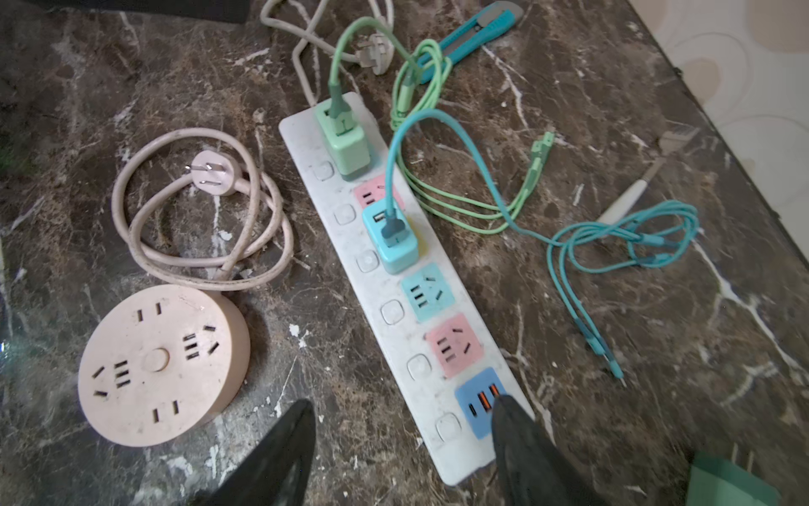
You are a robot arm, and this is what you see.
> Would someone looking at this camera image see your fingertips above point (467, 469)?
Yes.
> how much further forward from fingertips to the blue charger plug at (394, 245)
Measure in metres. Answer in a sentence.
For the fingertips to be even with the blue charger plug at (394, 245), the arm must advance 0.101 metres.
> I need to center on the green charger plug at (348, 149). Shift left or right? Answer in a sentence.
Horizontally, the green charger plug at (348, 149) is offset from the gripper to the left.
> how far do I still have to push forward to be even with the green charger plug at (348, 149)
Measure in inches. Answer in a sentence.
Looking down the gripper's axis, the fingertips are behind the green charger plug at (348, 149) by 5.9 inches.
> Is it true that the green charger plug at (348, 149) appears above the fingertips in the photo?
Yes.
